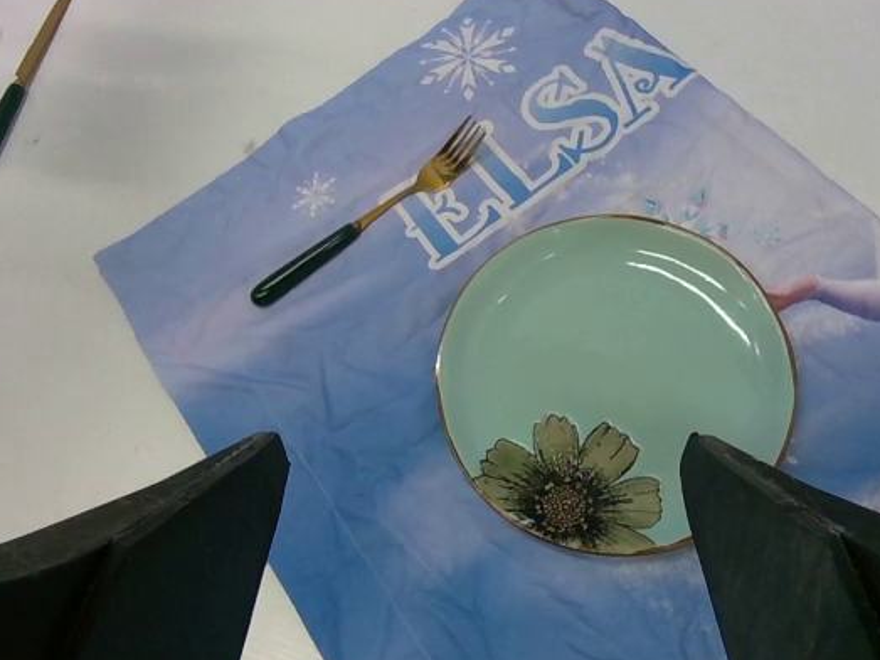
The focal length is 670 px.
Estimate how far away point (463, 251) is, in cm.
42.7
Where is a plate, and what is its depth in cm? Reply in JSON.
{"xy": [620, 357], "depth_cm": 38.6}
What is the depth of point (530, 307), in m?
0.404
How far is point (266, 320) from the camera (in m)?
0.434
